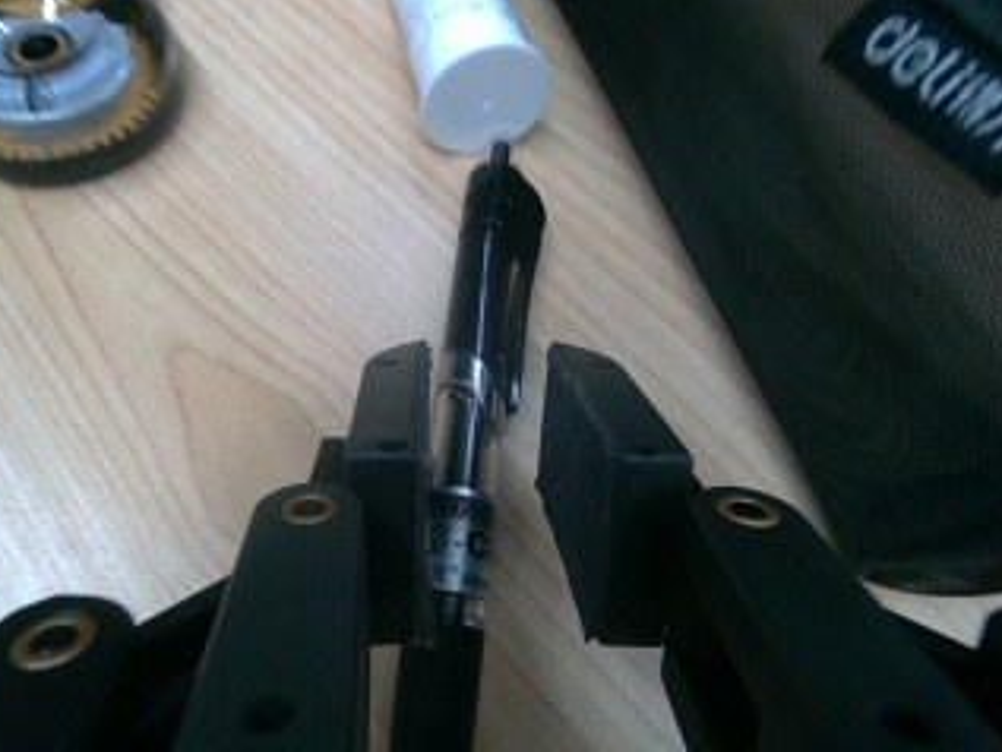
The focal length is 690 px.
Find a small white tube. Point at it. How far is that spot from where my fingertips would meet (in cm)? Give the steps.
Where the fingertips would meet: pixel (473, 412), depth ≈ 11.2 cm
Small white tube: pixel (478, 64), depth ≈ 12.8 cm
Ahead = object depth - fingertip depth = 12.8 - 11.2 = 1.6 cm
Right of the fingertips ≈ 0.2 cm
Down from the fingertips ≈ -6.4 cm
Distance = sqrt(ahead^2 + right^2 + down^2) = sqrt(1.6^2 + 0.2^2 + (-6.4)^2) = 6.6 cm
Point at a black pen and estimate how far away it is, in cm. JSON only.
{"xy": [478, 393], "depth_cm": 9.6}
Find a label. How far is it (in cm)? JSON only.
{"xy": [940, 80], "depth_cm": 7.1}
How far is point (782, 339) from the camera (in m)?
0.11
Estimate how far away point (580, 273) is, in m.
0.14
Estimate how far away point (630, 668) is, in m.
0.10
